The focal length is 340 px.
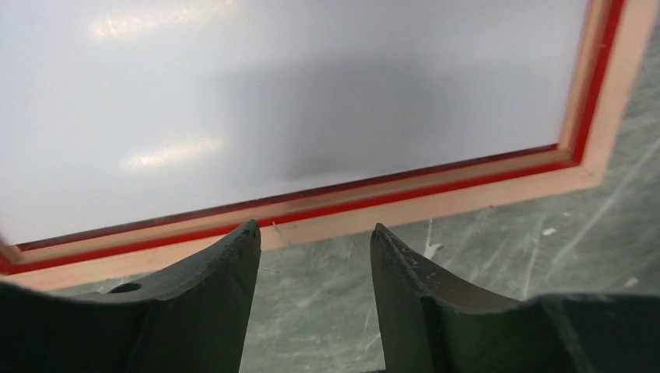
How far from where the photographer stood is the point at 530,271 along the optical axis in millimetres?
242

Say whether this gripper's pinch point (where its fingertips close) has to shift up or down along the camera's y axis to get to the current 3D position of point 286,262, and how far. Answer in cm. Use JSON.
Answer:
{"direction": "down", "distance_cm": 2.9}

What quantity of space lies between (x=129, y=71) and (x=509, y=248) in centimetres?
24.3

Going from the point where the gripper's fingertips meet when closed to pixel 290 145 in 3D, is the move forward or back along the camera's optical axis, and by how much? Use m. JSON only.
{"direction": "forward", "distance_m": 0.021}

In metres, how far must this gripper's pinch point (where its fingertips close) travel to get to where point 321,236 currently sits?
0.030

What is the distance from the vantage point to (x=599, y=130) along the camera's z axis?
0.167 m

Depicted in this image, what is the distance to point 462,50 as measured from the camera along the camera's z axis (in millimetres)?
156

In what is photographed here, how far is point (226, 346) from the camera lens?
9.9 centimetres

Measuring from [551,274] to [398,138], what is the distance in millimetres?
171

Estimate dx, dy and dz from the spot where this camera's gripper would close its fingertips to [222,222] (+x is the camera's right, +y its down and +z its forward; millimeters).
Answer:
(-51, 1, 30)

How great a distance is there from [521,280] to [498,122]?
0.135 m

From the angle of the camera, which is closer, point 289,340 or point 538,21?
point 538,21

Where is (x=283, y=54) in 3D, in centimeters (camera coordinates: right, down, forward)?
(-2.0, -6.0, 14.9)

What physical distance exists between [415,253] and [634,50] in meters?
0.144

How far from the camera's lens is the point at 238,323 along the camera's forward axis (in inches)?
4.38

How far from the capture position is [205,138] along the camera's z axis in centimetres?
16.4

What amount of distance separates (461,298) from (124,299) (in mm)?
66

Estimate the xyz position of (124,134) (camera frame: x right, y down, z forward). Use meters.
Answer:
(-0.098, -0.026, 0.159)

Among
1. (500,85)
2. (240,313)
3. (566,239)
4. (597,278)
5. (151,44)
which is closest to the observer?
(240,313)

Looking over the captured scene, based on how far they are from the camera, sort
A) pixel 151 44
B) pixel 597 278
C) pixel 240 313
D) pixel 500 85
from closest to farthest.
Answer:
1. pixel 240 313
2. pixel 151 44
3. pixel 500 85
4. pixel 597 278

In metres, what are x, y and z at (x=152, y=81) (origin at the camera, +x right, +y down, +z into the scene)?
(-0.079, -0.048, 0.149)

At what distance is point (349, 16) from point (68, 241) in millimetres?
186

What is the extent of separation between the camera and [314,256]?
0.692 feet

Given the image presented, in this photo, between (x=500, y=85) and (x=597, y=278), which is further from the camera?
(x=597, y=278)

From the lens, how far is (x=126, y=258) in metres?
0.174

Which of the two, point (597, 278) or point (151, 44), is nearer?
point (151, 44)

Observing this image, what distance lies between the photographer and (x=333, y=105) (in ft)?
0.534
